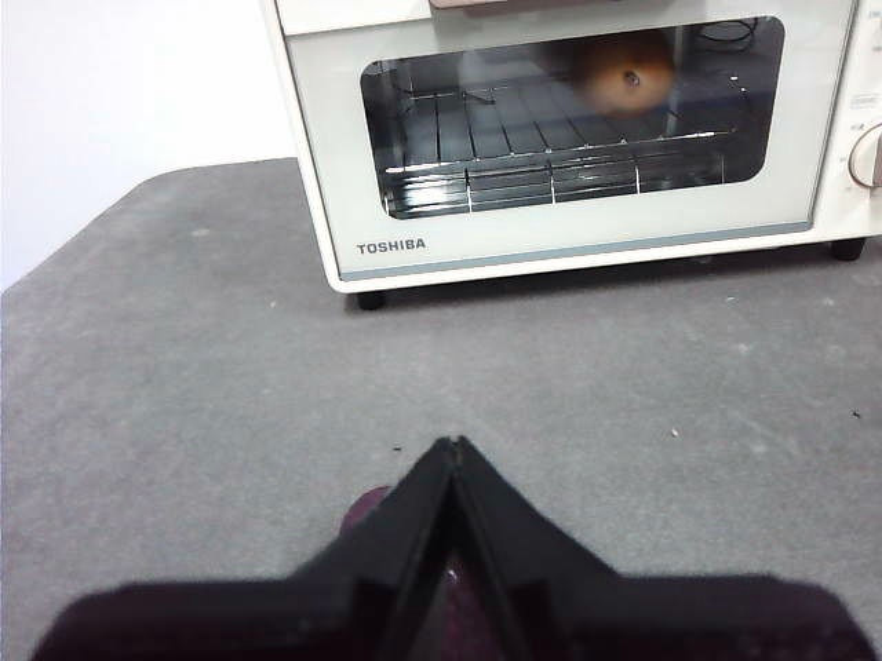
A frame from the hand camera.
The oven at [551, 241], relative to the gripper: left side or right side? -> The oven at [551, 241]? right.
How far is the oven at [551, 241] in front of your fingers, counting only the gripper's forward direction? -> About 0.28 metres along the axis.
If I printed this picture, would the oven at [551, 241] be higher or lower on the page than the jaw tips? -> In the picture, the oven at [551, 241] appears higher than the jaw tips.
